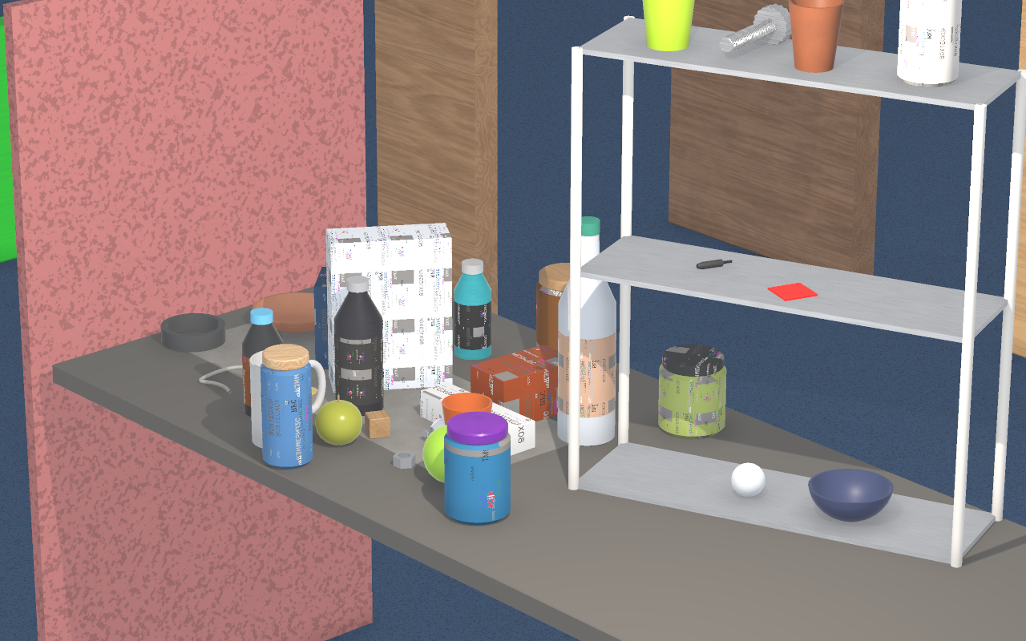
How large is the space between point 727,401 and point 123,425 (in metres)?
1.620

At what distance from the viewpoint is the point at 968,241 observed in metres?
3.953

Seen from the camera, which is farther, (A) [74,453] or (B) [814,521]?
(A) [74,453]

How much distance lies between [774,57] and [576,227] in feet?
1.085

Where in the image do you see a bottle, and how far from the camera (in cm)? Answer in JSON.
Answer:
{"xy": [591, 351], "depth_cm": 439.7}

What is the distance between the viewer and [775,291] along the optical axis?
13.587ft

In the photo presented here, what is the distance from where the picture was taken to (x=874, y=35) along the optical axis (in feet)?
21.608

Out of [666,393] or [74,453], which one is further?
[74,453]

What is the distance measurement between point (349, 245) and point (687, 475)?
0.571 meters

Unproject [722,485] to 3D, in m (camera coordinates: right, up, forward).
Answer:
(0.267, -0.211, 4.310)

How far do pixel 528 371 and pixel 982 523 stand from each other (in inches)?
26.03

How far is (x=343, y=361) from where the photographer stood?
4517 mm

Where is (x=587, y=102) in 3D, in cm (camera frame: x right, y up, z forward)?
(17.5, 51.0, 789.1)

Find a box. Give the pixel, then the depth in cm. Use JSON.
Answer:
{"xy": [398, 296], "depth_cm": 457.7}

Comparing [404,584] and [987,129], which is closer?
[404,584]

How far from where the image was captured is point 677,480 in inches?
170.32

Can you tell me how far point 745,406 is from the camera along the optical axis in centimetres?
616.7

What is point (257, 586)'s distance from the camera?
16.891 ft

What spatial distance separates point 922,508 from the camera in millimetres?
4246
